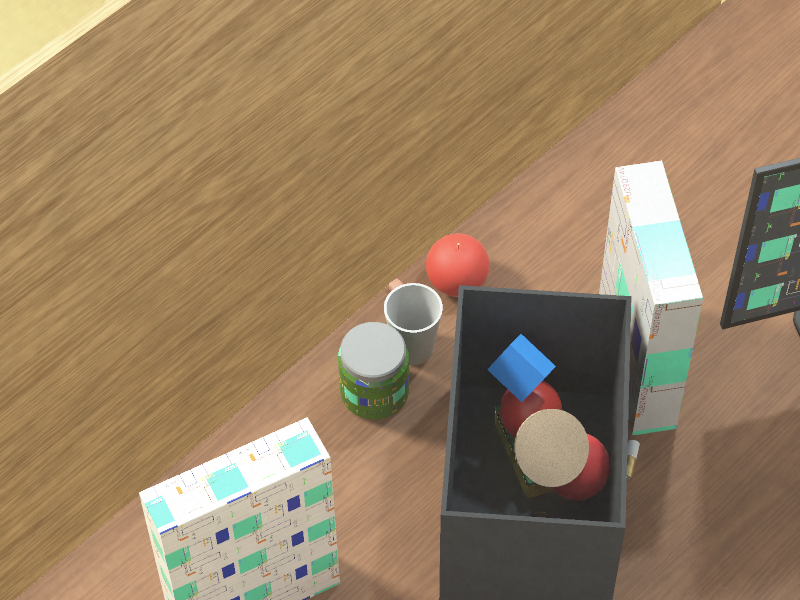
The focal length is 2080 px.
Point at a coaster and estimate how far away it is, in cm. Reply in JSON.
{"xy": [551, 447], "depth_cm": 238.9}
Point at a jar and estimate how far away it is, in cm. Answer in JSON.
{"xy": [373, 370], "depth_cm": 248.9}
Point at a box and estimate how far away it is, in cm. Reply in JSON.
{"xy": [654, 291], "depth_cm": 231.7}
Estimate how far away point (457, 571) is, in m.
2.36
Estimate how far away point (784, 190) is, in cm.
224.5
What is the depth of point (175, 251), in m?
2.85
